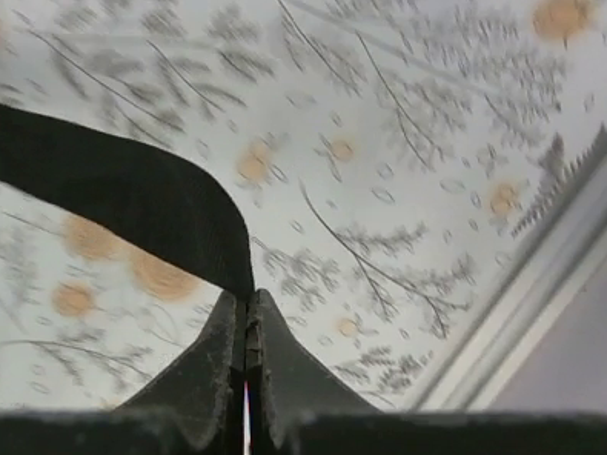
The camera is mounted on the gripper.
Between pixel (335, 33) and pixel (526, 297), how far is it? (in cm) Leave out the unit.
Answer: 15.8
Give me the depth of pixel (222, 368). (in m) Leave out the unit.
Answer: 0.094
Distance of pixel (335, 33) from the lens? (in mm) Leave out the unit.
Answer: 268
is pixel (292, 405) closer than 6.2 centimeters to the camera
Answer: no
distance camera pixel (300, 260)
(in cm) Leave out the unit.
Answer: 29.9
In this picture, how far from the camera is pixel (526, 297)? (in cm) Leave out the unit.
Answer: 30.6
